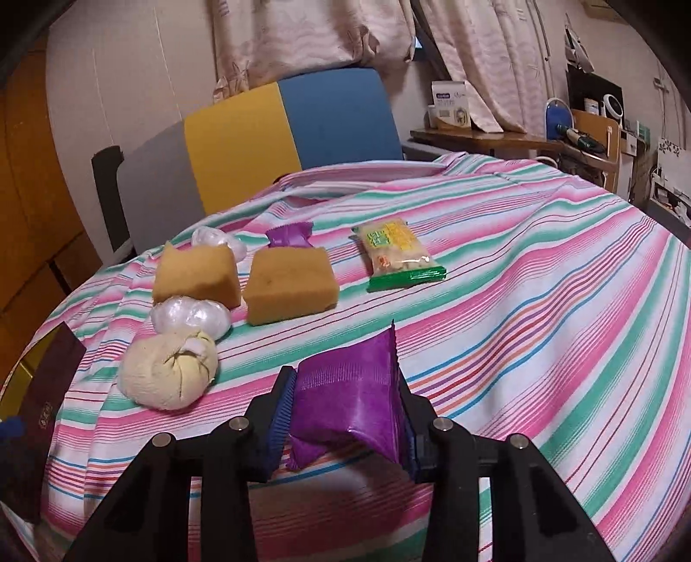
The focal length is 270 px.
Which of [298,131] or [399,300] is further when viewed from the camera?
[298,131]

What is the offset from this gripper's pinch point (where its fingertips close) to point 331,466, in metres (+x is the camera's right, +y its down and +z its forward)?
(-0.004, 0.040, -0.022)

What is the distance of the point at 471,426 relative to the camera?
107 mm

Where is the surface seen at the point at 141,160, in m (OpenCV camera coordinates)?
(-0.771, -0.554, 0.712)

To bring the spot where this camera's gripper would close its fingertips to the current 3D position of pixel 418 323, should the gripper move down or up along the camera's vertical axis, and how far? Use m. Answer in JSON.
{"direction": "up", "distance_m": 0.022}

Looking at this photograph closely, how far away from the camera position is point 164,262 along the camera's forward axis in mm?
191

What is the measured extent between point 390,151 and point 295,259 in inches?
32.77

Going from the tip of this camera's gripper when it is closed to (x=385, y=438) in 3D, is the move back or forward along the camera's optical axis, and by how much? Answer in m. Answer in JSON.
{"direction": "back", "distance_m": 0.047}

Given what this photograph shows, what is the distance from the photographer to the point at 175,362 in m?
0.130

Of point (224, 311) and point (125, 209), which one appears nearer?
point (224, 311)

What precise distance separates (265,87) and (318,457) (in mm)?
1057

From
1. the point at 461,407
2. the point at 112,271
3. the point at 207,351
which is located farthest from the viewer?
the point at 112,271

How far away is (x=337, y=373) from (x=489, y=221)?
0.265 m

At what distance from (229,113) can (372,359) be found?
0.999 metres

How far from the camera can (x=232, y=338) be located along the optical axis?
0.195 meters

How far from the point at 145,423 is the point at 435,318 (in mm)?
217

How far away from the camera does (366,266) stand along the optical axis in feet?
0.783

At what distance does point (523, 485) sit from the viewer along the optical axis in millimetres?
45

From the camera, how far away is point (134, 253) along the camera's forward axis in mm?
849

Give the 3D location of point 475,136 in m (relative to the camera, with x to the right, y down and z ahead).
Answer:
(0.487, -0.593, 0.721)

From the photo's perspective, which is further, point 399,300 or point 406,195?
point 406,195

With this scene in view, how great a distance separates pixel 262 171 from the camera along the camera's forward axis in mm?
797

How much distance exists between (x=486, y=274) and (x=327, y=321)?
5.30 inches

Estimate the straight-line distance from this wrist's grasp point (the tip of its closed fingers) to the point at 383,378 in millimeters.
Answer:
39

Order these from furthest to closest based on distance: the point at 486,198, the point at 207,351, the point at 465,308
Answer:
the point at 486,198
the point at 465,308
the point at 207,351

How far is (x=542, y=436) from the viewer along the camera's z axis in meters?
0.089

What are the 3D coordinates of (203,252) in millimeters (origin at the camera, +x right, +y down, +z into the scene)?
(-114, -42, 200)
